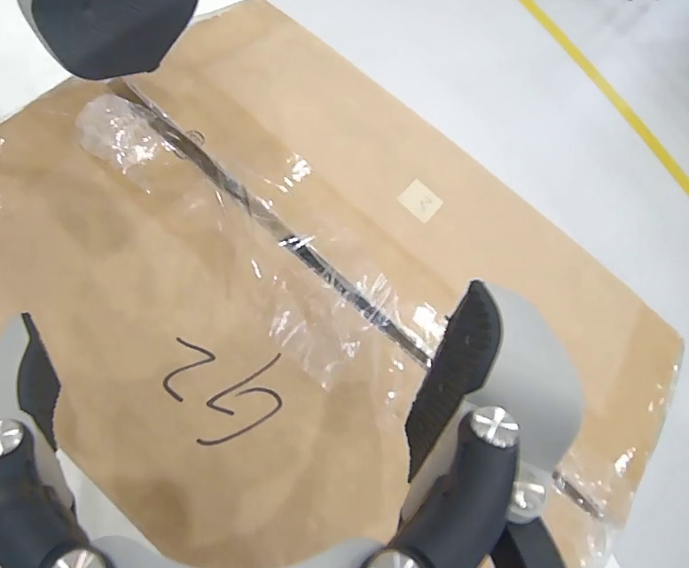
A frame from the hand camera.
depth check: the surface at column 46, row 552 vs the surface at column 487, row 299, which is farther -> the surface at column 487, row 299
What's the range from the camera to the surface at column 152, row 313? Spell it out. -> fifteen centimetres
Of the surface at column 43, row 149 and the surface at column 655, row 137, which sits deeper in the scene? -> the surface at column 655, row 137
Estimate, in the real 3D scene, the distance from the surface at column 487, row 299 to the surface at column 489, row 11. Spell it out. -> two hundred one centimetres
Taking depth into account, what's the distance between the surface at column 46, row 552 and the surface at column 152, row 313? Spell it out. -> eleven centimetres
Depth check: which is nearer the camera, the surface at column 489, row 11 or the surface at column 538, row 415? -> the surface at column 538, row 415
